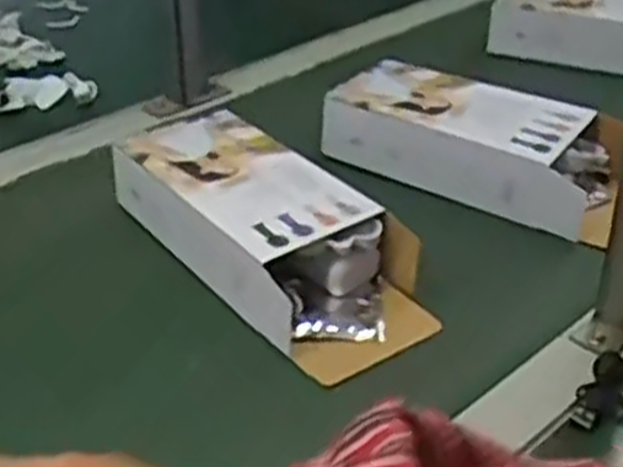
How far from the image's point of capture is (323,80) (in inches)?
37.58

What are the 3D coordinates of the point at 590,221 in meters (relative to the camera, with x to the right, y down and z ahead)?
(0.199, -0.008, 0.664)

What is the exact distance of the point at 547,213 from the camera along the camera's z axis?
0.667 metres

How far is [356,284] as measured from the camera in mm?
601

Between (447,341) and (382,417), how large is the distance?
419mm

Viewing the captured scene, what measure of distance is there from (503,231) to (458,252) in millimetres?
38

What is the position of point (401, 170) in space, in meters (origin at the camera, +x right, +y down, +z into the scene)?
(0.068, -0.048, 0.715)

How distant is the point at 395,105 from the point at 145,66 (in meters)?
0.392

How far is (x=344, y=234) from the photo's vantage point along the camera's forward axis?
582 millimetres

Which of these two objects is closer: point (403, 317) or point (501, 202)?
point (403, 317)

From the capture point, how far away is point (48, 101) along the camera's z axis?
83.6 centimetres

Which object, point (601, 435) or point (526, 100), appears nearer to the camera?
point (601, 435)

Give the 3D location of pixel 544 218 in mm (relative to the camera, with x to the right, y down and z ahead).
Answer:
(167, -11, 668)

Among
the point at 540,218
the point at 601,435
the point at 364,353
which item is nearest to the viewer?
the point at 601,435

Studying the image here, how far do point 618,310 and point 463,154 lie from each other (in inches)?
6.86

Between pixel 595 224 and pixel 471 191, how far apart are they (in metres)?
0.093

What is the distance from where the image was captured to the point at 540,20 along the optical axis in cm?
90.6

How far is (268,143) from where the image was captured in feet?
2.239

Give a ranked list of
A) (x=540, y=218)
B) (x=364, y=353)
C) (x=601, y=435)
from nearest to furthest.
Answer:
1. (x=601, y=435)
2. (x=364, y=353)
3. (x=540, y=218)

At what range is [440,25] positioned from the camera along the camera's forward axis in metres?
0.923

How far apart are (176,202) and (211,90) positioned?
0.254 metres

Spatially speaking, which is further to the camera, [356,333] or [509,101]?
[509,101]

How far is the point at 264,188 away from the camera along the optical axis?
626 millimetres
